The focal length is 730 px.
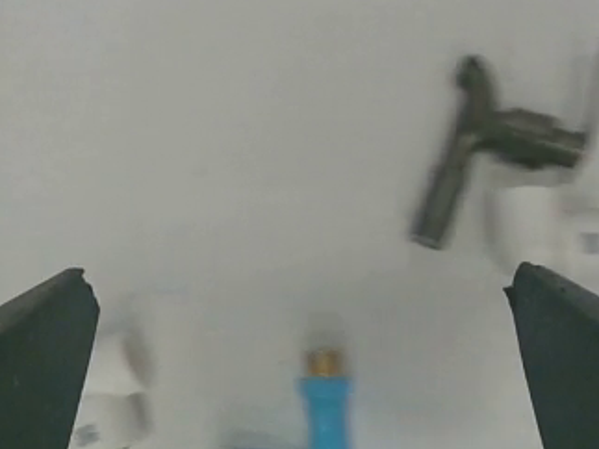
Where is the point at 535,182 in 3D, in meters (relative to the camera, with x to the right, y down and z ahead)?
(0.124, -0.022, 0.379)

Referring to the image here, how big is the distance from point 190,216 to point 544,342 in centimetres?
30.6

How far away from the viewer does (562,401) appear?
0.12 metres

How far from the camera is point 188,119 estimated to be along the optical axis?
426mm

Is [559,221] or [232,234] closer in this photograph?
[559,221]

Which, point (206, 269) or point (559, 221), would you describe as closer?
point (559, 221)

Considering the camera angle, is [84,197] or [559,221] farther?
[84,197]

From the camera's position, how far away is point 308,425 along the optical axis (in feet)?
1.26

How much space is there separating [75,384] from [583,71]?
342mm

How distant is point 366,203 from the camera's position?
40.1cm

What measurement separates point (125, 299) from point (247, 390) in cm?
8.7

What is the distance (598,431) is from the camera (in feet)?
0.35

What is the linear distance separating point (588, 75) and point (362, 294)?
0.17 metres

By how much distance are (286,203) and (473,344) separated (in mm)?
127

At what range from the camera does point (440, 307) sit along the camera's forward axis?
0.39 m

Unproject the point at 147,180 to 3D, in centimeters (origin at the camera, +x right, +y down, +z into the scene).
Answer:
(-8.9, -2.6, 42.4)

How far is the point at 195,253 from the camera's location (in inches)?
16.21

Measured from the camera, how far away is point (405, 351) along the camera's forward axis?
0.38 m

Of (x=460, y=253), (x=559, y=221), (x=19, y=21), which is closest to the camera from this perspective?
(x=559, y=221)

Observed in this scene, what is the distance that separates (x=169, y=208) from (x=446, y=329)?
169 mm

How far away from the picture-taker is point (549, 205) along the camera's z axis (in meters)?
0.35

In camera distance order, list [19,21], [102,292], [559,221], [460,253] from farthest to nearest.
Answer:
[19,21]
[102,292]
[460,253]
[559,221]

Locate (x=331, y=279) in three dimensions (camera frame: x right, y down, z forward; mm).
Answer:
(17, 29, 397)
